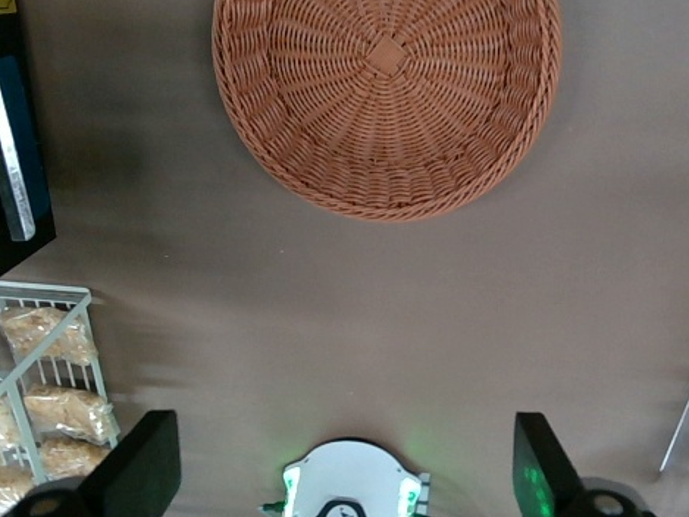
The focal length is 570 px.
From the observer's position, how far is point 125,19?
0.545 meters

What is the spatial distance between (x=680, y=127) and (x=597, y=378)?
311 mm

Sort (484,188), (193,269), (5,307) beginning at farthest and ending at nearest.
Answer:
(5,307) > (193,269) > (484,188)

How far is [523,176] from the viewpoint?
559 mm

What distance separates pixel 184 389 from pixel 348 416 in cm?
21.8

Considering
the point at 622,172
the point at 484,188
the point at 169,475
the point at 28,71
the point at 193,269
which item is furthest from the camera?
the point at 193,269

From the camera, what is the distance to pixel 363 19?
50.0cm

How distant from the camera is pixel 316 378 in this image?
0.729m

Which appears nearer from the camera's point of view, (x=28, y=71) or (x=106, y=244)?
(x=28, y=71)

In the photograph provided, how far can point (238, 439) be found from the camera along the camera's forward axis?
0.802 meters

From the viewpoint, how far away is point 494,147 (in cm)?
50.9

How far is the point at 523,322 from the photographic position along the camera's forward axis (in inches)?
25.33

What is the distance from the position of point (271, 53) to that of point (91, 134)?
218 mm

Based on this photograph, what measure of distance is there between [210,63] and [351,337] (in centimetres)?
34.2

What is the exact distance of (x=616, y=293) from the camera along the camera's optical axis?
60.7cm

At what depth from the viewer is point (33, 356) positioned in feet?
2.032

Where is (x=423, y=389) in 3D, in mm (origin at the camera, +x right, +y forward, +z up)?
(100, 713, -164)

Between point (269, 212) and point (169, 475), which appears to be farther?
point (269, 212)

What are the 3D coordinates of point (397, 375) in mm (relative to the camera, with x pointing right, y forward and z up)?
(67, 708, -144)

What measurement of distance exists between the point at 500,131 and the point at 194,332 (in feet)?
1.442

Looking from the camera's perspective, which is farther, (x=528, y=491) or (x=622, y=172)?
(x=622, y=172)

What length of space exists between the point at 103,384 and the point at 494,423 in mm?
502

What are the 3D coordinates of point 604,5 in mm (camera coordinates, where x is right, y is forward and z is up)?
(227, 471, 222)
